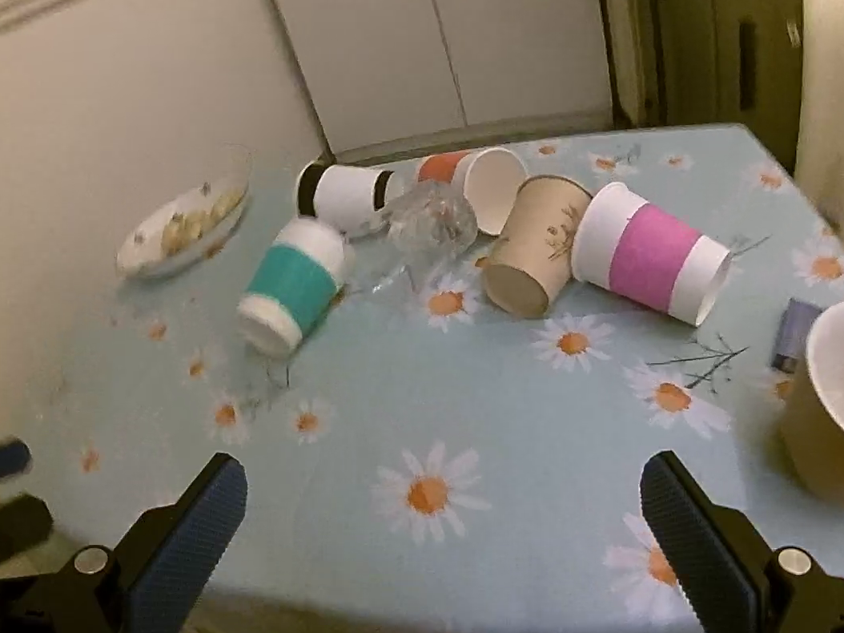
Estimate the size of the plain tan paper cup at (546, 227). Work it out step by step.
Actual span ≈ 10.4 cm
Opposite edges: (508, 311), (569, 179)
Apparent span = √((569 − 508)² + (311 − 179)²) = 145 px
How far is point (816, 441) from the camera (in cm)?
16.9
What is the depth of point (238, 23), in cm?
118.6
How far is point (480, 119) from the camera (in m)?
1.558
